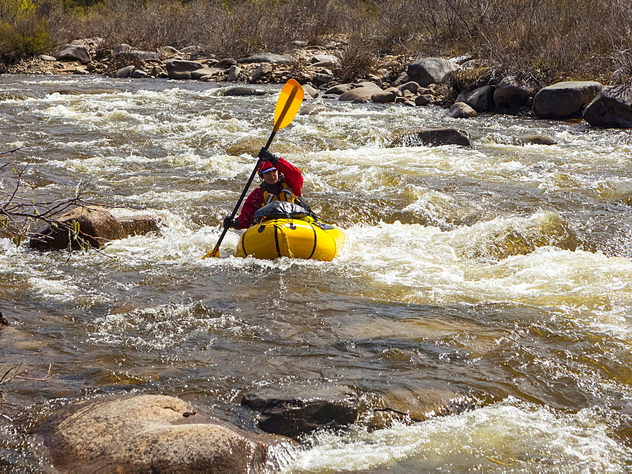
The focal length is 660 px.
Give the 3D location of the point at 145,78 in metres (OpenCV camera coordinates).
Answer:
(-4.87, -4.54, 19.03)

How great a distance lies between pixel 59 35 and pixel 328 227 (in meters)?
19.5

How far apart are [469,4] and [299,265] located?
47.5 ft

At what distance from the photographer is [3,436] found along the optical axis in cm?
291

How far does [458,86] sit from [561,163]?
18.5ft

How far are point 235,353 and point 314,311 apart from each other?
820 mm

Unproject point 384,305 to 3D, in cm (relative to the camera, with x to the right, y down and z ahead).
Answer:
(47, 47, 454)

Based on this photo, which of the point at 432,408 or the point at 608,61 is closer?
the point at 432,408

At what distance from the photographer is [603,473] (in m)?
2.73

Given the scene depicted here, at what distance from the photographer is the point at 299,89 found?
667cm

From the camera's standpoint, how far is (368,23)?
21.5 m

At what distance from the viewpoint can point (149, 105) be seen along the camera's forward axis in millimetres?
13394

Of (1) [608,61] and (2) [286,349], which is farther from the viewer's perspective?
(1) [608,61]

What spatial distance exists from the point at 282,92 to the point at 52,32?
1813 centimetres

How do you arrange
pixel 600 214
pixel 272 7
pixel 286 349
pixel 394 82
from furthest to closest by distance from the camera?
pixel 272 7, pixel 394 82, pixel 600 214, pixel 286 349

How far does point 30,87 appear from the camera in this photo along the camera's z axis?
15.4 metres

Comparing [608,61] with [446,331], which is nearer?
[446,331]

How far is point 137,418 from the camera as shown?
2.81 metres

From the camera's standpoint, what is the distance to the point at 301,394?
3132 millimetres

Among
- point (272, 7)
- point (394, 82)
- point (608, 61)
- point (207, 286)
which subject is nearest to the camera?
point (207, 286)

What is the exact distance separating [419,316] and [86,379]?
206 centimetres

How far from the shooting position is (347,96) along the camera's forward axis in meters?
14.8

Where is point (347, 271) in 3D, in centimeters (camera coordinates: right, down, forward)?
(26, 28, 533)
